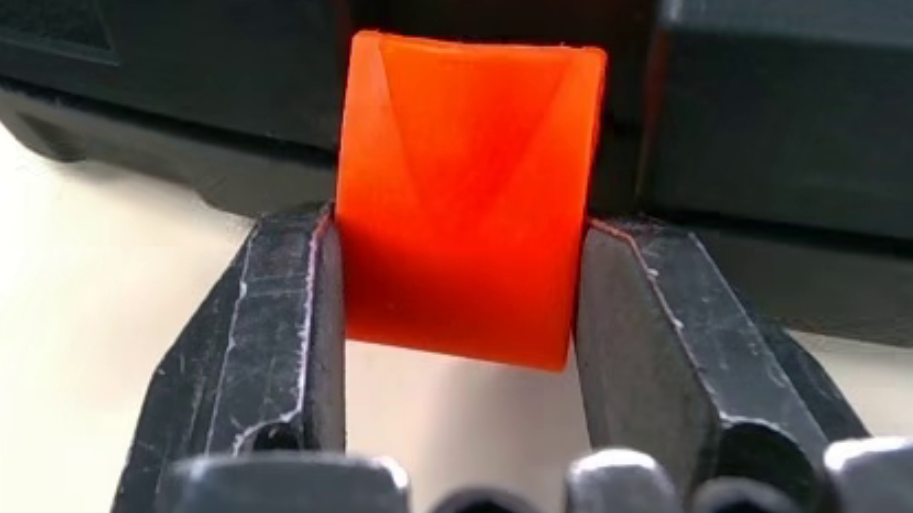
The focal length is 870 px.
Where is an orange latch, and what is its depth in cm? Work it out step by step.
Position in the image: (471, 194)
Opposite edges: (441, 352), (480, 44)
Apparent size = √((480 − 441)² + (352 − 44)²) = 310 px
True size ≈ 3.7 cm
Depth = focal length × true size ÷ apparent size = 870 × 3.7 ÷ 310 = 10.4 cm
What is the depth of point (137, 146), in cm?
14.6
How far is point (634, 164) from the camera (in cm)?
11.3
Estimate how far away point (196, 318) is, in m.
0.08
